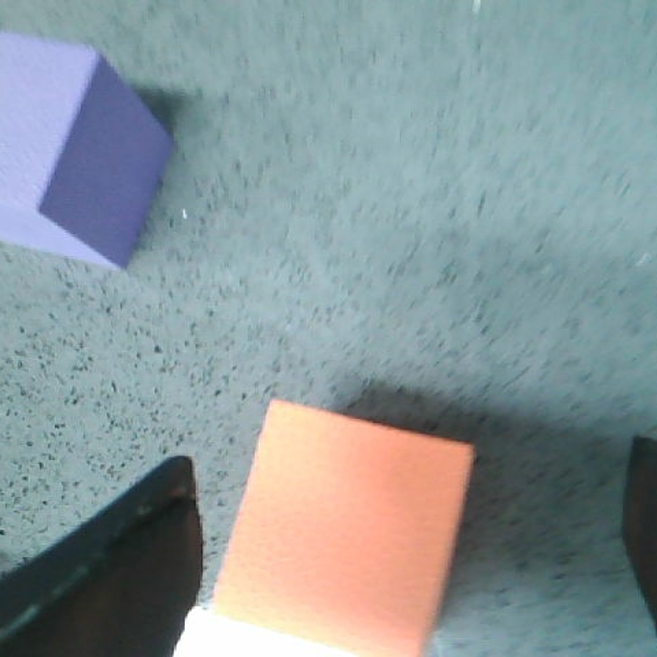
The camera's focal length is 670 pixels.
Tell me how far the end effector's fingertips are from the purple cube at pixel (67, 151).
About 17.7 centimetres.
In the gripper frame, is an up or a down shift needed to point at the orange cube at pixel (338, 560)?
Down.
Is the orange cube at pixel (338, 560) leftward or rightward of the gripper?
Left.
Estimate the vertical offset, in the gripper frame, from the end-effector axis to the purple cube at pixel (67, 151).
Up: 4.2 centimetres.
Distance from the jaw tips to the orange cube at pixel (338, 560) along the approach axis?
About 4.8 centimetres.
